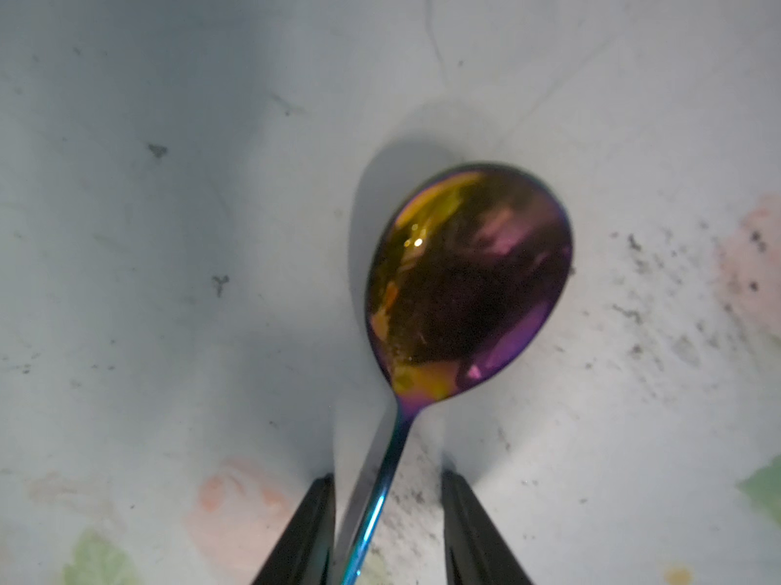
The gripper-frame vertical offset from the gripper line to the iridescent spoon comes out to 5 cm up.
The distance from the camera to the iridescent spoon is 7 cm.
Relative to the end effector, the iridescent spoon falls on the right.
